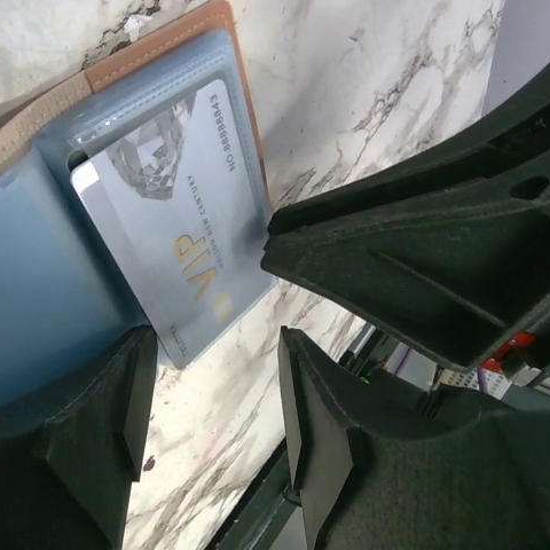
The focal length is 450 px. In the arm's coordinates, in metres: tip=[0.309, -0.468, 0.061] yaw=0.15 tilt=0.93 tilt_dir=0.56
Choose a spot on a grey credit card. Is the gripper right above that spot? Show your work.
Grey credit card: at (171, 197)
Going straight down, the gripper lands at: (189, 322)
Error right in the picture ≈ -0.003 m
Error up in the picture ≈ 0.047 m
Picture right, in the arm's axes = (cos(yaw), sin(yaw)) = (cos(0.15), sin(0.15)) = (0.989, 0.149)
Picture up, in the arm's axes = (-sin(yaw), cos(yaw)) = (-0.149, 0.989)
Move = error right × picture right + error up × picture up = -0.003 × (0.989, 0.149) + 0.047 × (-0.149, 0.989) = (-0.010, 0.046) m
Goal = tip + move = (0.309, -0.468) + (-0.010, 0.046) = (0.299, -0.422) m
Distance to move = √((-0.010)² + 0.046²) = 0.047 m
Lined up (within 0.02 m)? 0.047 ≥ 0.02, so no
